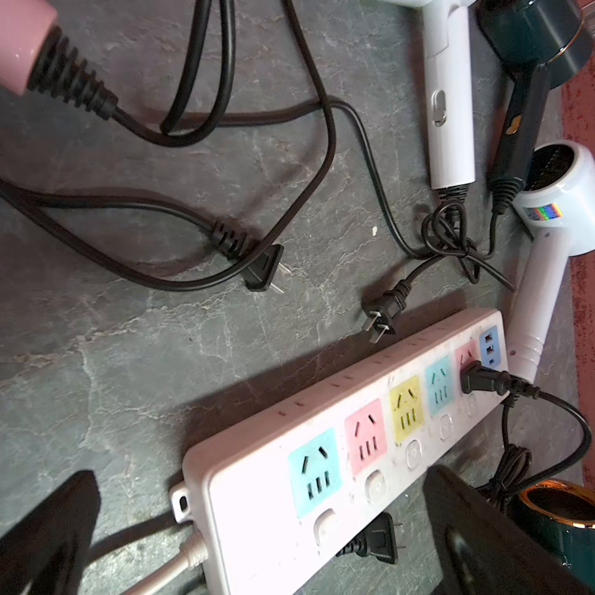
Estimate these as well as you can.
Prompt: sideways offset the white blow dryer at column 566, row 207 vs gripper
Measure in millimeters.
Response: 313 mm right.

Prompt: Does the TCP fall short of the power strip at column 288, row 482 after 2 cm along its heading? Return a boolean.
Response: True

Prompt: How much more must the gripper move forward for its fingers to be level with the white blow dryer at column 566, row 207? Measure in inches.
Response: 11.0 in.

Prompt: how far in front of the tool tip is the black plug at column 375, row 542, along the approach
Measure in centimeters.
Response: 6.8 cm.

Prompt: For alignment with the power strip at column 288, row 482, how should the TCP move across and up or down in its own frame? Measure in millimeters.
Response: 14 mm right and 66 mm down.

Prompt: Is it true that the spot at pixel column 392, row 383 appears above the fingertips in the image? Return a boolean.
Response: True.

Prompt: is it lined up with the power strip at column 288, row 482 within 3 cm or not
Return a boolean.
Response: False

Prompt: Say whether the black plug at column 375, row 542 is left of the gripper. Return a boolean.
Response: False

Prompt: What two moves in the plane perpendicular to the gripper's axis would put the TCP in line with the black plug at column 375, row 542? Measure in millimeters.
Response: 77 mm right and 152 mm down.

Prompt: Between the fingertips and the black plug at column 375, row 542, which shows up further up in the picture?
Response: The fingertips.

